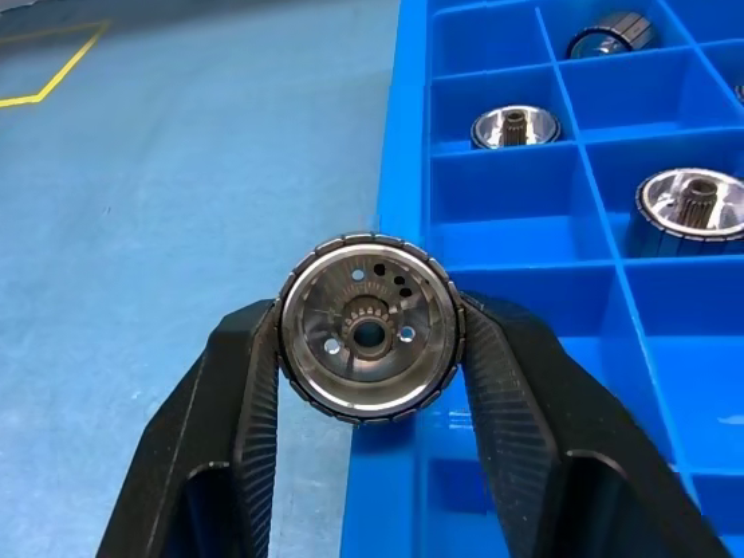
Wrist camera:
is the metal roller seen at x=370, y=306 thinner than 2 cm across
No.
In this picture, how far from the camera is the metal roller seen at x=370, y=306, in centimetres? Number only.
10.6
